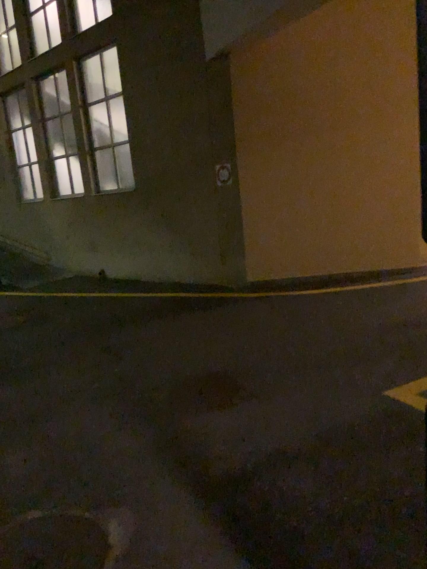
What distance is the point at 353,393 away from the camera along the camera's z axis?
3477mm

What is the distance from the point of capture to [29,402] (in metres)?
4.01

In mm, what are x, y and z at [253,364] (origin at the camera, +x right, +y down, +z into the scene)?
(378, 795, 4348)

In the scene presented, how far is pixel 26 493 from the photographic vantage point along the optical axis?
261 centimetres

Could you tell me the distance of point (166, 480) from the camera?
261cm

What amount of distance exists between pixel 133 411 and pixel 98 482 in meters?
0.94

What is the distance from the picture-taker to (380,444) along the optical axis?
2744 millimetres

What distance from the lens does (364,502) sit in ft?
7.40

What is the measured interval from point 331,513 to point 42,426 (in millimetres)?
2209

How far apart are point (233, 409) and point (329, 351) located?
142 centimetres

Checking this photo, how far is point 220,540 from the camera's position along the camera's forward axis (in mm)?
2100

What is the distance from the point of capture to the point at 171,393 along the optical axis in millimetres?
3844

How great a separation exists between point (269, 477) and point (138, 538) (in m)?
0.75

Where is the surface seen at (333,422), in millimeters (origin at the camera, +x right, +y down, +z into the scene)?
(789, 939, 3074)

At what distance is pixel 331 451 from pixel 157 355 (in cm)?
251

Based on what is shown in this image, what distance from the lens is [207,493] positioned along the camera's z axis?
2.45 metres

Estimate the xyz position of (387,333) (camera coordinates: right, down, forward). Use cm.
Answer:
(176, 56, 477)
